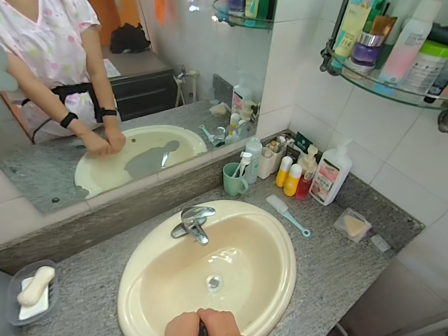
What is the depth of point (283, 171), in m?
0.912
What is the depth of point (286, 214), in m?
0.863
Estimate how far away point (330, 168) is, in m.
0.834
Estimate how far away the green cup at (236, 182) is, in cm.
89.9
